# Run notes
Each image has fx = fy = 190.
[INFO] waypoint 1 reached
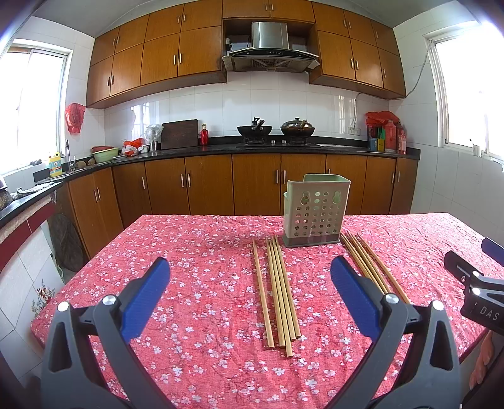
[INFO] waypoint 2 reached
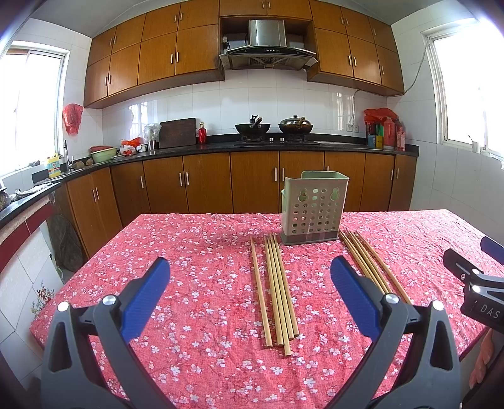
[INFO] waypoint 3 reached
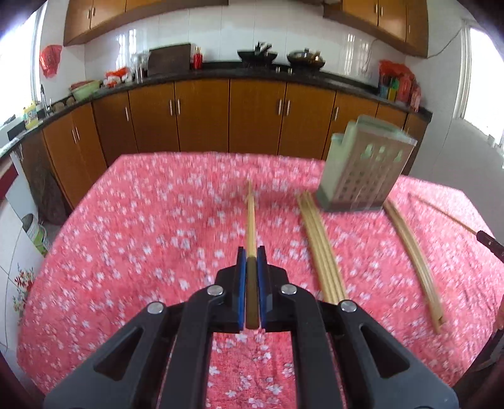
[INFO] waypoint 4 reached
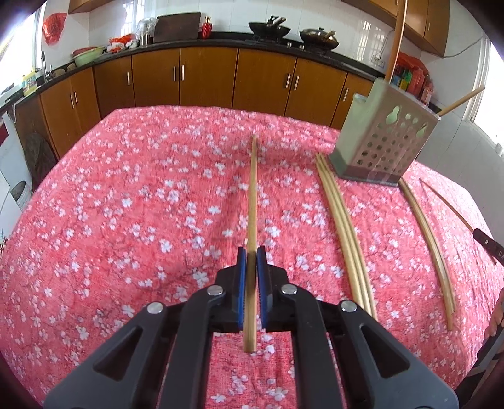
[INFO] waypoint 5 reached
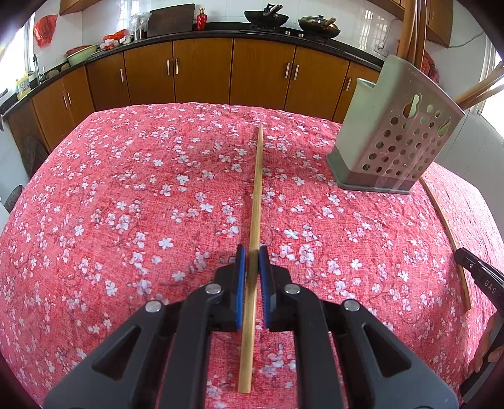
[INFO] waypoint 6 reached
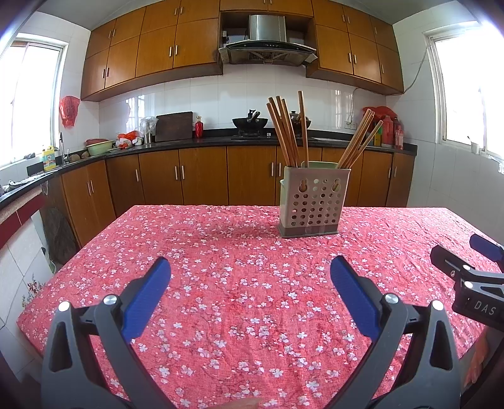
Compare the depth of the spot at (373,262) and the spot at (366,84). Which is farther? The spot at (366,84) is the more distant one.
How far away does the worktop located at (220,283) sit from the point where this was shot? Depth: 26 centimetres.
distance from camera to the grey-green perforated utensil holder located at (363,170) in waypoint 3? I'd say 24 centimetres.
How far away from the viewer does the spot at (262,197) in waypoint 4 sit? 20 centimetres from the camera.
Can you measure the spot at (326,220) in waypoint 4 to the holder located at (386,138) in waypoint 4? They're about 14 centimetres apart.
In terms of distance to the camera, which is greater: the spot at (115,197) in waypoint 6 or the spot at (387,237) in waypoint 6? Farther: the spot at (115,197) in waypoint 6
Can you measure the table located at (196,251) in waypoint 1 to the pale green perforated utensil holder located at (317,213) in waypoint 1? Just about 26 centimetres.
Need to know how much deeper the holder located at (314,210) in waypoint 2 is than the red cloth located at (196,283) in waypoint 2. Close to 8 centimetres.
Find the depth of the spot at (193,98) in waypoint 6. Depth: 177 centimetres.
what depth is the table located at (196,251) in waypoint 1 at Around 39 centimetres.
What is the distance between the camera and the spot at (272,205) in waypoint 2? Around 162 centimetres.
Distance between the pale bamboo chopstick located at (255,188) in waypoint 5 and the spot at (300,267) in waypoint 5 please It comes to 7 centimetres.
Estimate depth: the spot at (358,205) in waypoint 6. I'd estimate 165 centimetres.
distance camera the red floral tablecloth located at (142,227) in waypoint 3 It's about 24 centimetres away.
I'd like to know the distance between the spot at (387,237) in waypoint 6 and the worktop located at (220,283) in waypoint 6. The distance is about 38 centimetres.
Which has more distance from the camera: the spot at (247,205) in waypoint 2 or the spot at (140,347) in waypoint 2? Farther: the spot at (247,205) in waypoint 2
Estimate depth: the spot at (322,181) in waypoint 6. 34 centimetres, roughly.
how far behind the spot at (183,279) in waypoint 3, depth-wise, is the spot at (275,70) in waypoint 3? It's 102 centimetres deeper.
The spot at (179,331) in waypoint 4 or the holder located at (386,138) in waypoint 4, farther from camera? I think the holder located at (386,138) in waypoint 4.
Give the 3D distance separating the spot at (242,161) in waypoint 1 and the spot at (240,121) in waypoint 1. I'd say 69 centimetres.
